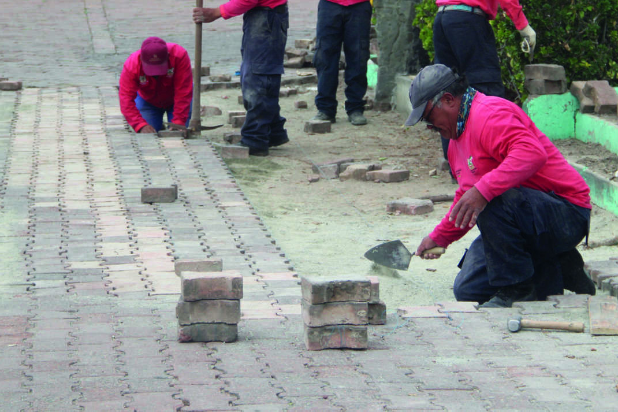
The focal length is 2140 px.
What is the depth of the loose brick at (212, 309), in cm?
774.6
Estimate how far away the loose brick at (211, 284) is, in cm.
769.5
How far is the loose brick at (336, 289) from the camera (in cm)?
756.2
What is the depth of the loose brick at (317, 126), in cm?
1756.2
